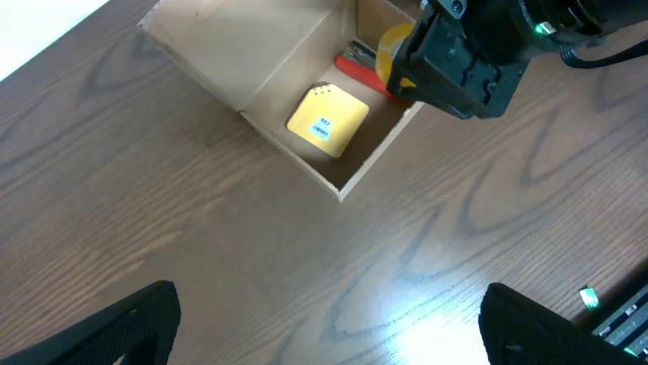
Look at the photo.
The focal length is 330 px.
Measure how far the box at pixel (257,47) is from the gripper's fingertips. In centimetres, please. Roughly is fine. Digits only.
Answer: 33
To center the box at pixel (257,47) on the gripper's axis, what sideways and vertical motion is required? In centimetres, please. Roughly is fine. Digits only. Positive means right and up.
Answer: [-7, 5]
